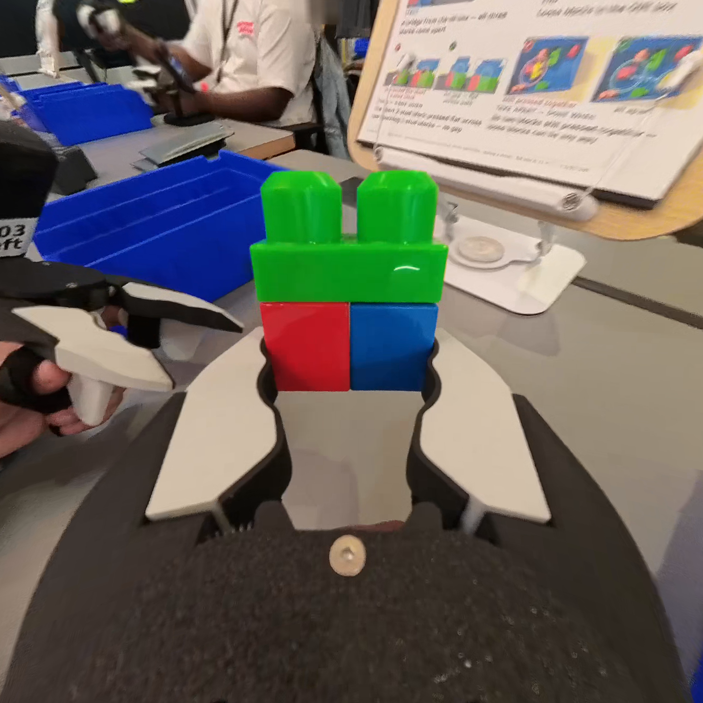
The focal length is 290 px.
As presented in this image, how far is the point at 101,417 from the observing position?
0.17 metres

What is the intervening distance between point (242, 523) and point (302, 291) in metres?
0.07

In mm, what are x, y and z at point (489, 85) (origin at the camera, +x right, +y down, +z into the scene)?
(118, -228, 253)

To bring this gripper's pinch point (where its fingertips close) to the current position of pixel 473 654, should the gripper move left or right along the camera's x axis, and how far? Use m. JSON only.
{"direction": "right", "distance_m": 0.017}

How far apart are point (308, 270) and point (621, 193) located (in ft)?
0.82

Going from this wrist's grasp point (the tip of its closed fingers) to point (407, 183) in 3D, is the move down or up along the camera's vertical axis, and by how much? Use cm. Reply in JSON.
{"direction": "up", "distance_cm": 4.2}

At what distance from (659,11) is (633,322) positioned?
0.24 meters

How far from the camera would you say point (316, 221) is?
0.09 meters

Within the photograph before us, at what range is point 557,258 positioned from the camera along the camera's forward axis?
389 millimetres

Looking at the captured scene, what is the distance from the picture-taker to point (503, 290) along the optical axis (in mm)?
354

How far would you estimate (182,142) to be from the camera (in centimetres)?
69.1

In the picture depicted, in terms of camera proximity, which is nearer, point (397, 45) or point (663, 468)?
point (663, 468)

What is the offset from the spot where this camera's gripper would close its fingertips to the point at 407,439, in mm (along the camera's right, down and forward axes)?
(47, 82, 100)

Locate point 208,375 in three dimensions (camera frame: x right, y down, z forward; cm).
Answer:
(-4.6, 0.8, 9.5)

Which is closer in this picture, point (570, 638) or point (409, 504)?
point (570, 638)

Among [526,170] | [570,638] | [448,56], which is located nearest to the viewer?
[570,638]

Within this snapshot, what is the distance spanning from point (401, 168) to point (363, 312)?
0.862 feet

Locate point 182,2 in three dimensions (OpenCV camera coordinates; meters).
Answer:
(-1.543, -3.187, 2.693)

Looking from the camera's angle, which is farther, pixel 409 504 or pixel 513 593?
pixel 409 504

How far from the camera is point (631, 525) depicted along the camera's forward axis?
7.63 inches

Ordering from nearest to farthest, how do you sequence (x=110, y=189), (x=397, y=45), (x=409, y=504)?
(x=409, y=504) < (x=397, y=45) < (x=110, y=189)

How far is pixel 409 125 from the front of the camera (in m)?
0.30

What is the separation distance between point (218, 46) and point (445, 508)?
1.51m

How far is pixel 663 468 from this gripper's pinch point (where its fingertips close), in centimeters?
25.8

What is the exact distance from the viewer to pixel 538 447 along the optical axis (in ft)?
0.24

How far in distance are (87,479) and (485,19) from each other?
0.50 m

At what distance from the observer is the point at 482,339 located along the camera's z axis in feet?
1.02
